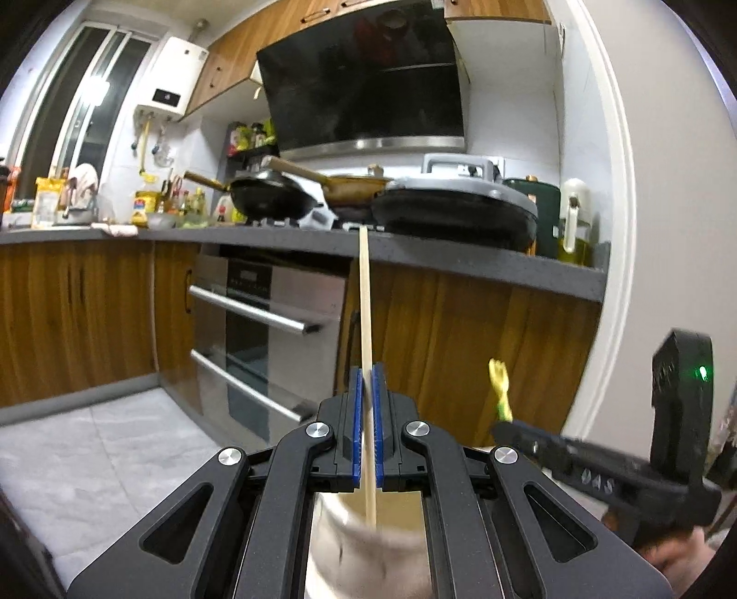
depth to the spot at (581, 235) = 36.6 cm.
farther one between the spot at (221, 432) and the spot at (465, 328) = The spot at (221, 432).
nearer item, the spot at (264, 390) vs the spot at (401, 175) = The spot at (264, 390).
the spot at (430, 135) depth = 89.2 cm.
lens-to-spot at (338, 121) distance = 100.8 cm.
